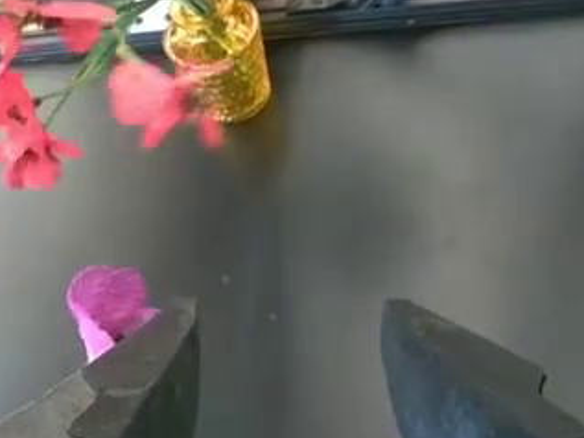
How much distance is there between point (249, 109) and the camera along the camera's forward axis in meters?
0.479

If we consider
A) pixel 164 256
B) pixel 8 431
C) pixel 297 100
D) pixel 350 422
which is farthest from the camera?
pixel 297 100

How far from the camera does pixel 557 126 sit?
431 mm

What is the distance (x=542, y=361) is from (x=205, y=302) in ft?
0.690

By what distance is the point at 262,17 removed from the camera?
52.0 cm

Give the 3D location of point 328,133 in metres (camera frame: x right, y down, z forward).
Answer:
(0.027, -0.066, 0.464)

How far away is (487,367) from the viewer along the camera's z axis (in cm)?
7.9

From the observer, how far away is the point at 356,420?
350 millimetres

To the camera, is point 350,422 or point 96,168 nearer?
point 350,422

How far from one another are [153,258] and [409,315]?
0.357 meters

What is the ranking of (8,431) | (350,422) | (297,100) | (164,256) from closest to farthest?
(8,431), (350,422), (164,256), (297,100)

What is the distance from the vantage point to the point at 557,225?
0.393 metres

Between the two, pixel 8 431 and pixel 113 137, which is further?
pixel 113 137

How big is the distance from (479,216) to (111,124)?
12.28 inches

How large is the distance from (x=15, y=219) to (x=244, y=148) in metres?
0.199

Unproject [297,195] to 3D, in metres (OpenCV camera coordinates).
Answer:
(0.003, -0.017, 0.439)

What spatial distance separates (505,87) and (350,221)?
0.518ft

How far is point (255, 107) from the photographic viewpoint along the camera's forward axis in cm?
48.2

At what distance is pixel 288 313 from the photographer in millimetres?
393

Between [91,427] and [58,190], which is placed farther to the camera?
[58,190]

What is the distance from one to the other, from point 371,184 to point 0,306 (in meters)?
0.292

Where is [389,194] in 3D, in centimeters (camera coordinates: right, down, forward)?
(6.7, -1.7, 42.5)

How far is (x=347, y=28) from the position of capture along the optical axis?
0.514m
